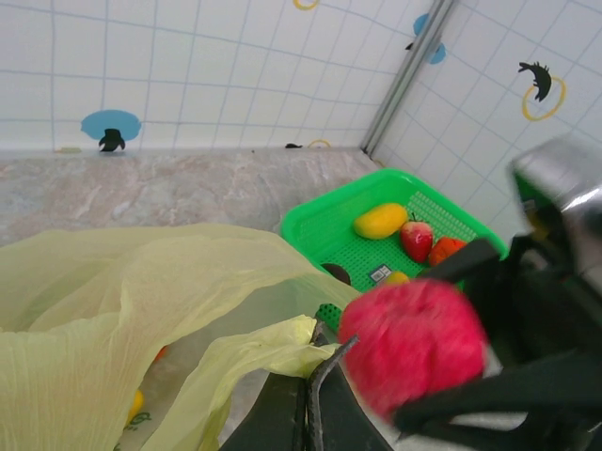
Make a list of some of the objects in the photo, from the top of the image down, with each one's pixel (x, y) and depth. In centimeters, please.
- yellow fruit: [382, 221]; 63.0 cm
- green plastic basket: [321, 228]; 55.1 cm
- red apple: [417, 237]; 64.4 cm

